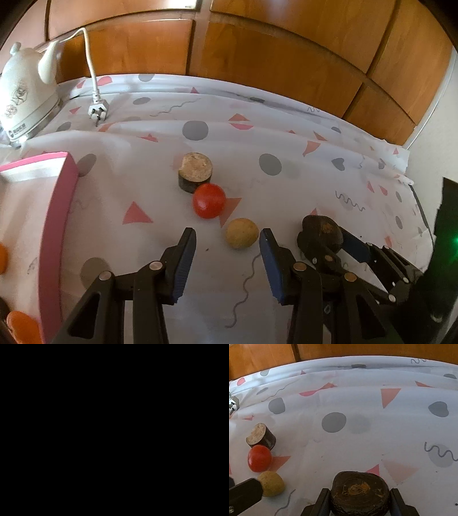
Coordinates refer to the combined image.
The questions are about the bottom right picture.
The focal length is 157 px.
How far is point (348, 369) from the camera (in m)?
0.272
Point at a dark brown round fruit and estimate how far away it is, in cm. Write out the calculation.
Location: (360, 497)
Endpoints: (331, 498), (389, 498)
Apparent span = 389 - 331 = 58 px
Actual span ≈ 4.1 cm
Distance = focal length × actual span / apparent span = 157 × 4.1 / 58 = 11.1 cm
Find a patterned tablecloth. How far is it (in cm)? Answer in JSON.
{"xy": [451, 430], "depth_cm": 17.0}
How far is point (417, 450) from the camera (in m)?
0.156
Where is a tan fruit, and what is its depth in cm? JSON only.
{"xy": [271, 480], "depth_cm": 12.3}
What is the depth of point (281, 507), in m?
0.124
